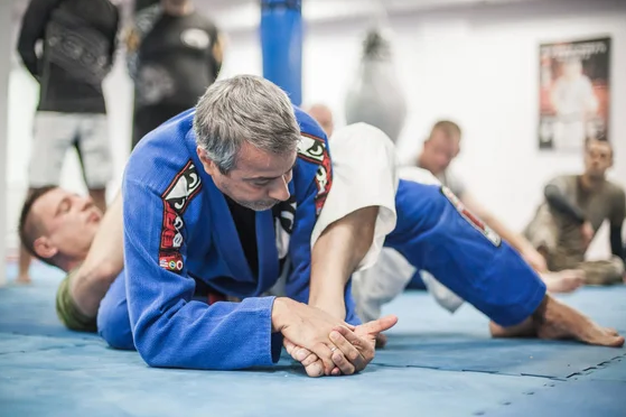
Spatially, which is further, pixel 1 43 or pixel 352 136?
pixel 1 43

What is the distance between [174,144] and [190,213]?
0.56 feet

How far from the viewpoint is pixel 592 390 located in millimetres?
1750

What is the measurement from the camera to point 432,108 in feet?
30.9

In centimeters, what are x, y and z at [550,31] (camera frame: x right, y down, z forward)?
(250, -185, 881)

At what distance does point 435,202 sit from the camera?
2474mm

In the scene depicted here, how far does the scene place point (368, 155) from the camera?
2.35 m

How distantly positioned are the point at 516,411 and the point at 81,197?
244cm

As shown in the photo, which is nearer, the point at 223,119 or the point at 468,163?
the point at 223,119

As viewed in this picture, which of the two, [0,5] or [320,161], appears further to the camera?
[0,5]

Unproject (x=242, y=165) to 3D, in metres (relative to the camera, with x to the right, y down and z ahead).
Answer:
(-0.16, -0.09, 1.84)

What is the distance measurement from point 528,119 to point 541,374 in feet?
24.0

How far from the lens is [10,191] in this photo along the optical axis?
34.7ft

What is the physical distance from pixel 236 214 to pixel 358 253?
0.36 meters

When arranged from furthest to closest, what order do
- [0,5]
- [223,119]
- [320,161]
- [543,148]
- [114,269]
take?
[543,148] → [0,5] → [114,269] → [320,161] → [223,119]

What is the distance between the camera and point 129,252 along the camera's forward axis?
1.91 m

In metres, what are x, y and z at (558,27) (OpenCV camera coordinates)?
(2.57, -1.90, 8.78)

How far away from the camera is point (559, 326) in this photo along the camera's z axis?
2.58 meters

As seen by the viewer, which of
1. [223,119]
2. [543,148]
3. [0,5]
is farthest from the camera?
[543,148]

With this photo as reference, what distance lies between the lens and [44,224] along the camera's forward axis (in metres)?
3.39

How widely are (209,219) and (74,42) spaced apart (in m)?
3.28

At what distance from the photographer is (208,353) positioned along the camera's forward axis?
1.93 metres

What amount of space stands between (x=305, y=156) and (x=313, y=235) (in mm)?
214
